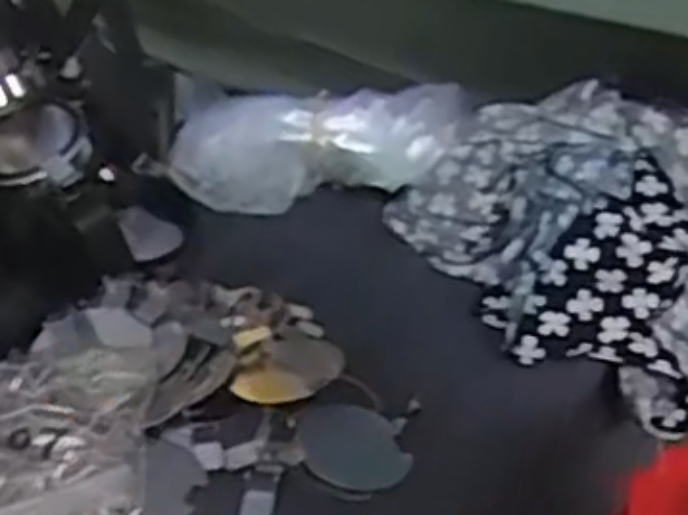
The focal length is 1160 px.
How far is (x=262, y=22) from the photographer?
35.02 inches

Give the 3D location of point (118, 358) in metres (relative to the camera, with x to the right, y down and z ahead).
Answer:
(-0.108, 0.048, 0.547)

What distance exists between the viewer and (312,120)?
0.753 metres

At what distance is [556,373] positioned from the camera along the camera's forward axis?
0.618 m

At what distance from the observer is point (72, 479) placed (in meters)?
0.488

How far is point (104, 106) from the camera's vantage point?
694mm

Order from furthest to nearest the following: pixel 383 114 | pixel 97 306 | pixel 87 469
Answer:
pixel 383 114 > pixel 97 306 > pixel 87 469

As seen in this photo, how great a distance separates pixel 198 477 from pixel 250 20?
472mm

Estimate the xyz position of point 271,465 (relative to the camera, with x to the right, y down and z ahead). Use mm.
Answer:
(-33, 94, 520)

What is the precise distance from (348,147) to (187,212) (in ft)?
0.367

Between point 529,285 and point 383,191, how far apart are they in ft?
0.473

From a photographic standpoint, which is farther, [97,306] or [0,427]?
[97,306]

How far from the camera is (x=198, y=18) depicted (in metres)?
0.949

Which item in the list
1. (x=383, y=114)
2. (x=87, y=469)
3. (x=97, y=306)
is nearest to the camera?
(x=87, y=469)

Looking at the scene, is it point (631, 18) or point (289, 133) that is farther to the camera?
point (289, 133)

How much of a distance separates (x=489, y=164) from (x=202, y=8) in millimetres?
333

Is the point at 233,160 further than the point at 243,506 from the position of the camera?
Yes

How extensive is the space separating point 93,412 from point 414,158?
0.285m

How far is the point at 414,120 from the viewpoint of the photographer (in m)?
0.726

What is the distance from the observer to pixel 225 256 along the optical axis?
685mm

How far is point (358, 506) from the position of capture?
0.513m

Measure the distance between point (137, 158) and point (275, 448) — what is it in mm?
252

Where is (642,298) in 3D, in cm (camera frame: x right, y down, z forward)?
(15.4, 2.2, 60.6)
